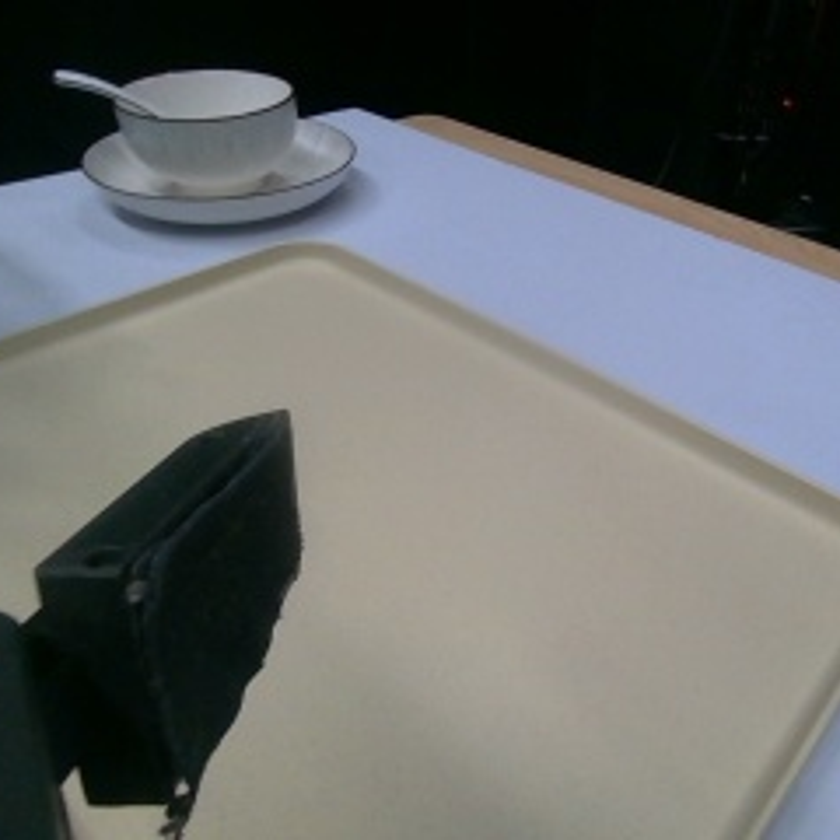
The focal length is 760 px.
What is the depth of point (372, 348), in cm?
38.5
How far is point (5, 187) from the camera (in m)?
0.529
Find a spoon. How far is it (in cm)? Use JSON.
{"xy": [110, 89], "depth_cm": 48.3}
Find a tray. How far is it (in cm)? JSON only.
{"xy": [589, 603], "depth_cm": 26.4}
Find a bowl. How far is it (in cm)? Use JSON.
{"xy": [215, 141], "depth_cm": 46.5}
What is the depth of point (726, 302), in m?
0.451
